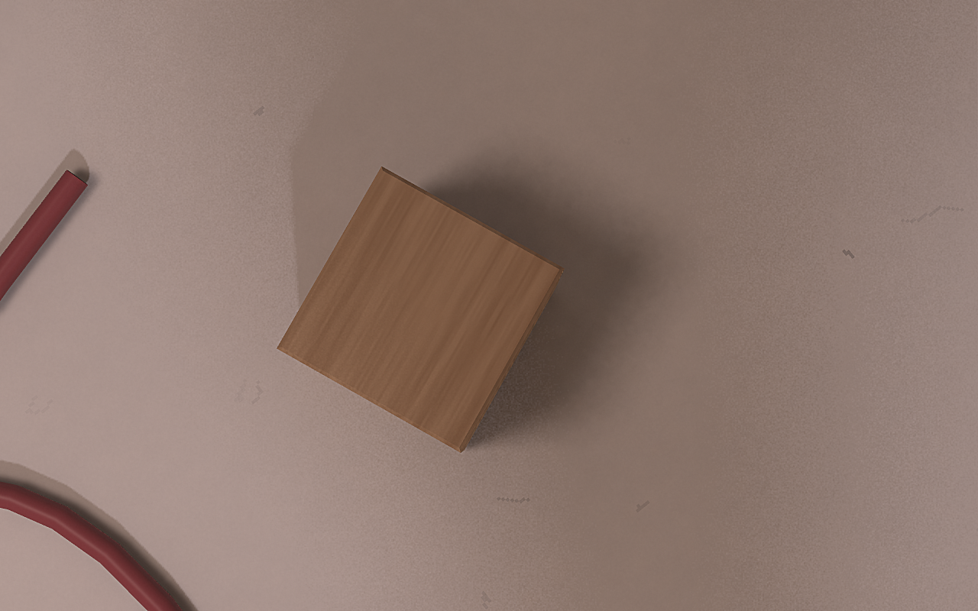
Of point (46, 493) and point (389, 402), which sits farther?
point (46, 493)

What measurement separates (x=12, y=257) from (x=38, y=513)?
51 millimetres

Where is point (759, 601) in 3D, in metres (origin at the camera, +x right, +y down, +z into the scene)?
(0.054, 0.059, 0.297)

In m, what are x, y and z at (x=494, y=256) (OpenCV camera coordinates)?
(0.001, -0.009, 0.265)

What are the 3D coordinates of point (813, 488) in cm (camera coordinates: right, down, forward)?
(6.5, 3.7, 29.9)

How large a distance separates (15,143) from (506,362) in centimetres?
11.6

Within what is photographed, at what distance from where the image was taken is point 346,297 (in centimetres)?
26.5

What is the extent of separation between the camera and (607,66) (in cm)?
30.6

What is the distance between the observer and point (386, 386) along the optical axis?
0.26 m

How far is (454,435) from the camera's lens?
263mm

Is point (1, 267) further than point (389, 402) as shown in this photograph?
Yes

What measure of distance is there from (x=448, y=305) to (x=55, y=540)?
3.86 inches

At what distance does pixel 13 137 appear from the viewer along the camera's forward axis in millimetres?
305

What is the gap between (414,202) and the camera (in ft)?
0.87

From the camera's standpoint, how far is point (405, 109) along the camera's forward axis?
30.5cm

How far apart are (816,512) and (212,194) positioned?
13.7 centimetres

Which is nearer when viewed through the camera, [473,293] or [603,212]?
[473,293]

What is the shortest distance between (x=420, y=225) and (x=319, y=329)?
0.084 feet

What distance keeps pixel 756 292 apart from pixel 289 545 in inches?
4.20

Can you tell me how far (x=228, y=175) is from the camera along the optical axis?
0.30m

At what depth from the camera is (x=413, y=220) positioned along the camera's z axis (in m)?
0.27
